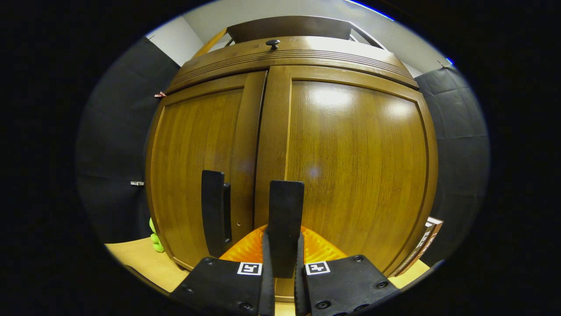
I'm wondering how far the surface at x=288, y=227 is from the surface at x=278, y=70.
(a) 40.8 centimetres
(b) 22.2 centimetres
(b) 22.2 centimetres
What is the distance between the surface at x=327, y=225 and the surface at x=390, y=215, measured point to point?
(a) 8.8 centimetres
(b) 4.2 centimetres
(a) 8.8 centimetres
Depth of the surface at x=288, y=227 from the viewer?
(a) 5.7 centimetres
(b) 10.9 centimetres
(b) 10.9 centimetres
Along the viewing direction, how far away is the surface at x=255, y=207?
(a) 10.3 centimetres
(b) 15.7 centimetres
(b) 15.7 centimetres
Can you tell how far the surface at x=278, y=70 is from the camera?
(a) 8.4 centimetres
(b) 16.5 centimetres
(b) 16.5 centimetres
Looking at this photo, what's the depth of the surface at x=327, y=225?
(a) 4.3 centimetres
(b) 14.2 centimetres
(c) 6.4 centimetres
(d) 9.5 centimetres
(b) 14.2 centimetres
